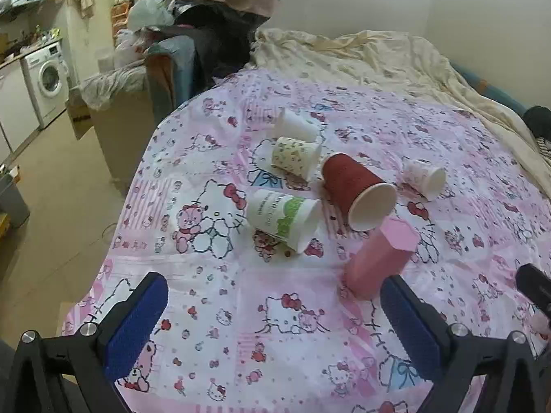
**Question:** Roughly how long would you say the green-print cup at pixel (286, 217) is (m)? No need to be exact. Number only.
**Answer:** 0.10

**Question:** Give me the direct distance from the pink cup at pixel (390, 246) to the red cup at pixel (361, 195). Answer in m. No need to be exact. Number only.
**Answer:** 0.10

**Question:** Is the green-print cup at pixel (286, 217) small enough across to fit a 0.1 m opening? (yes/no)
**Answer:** Yes

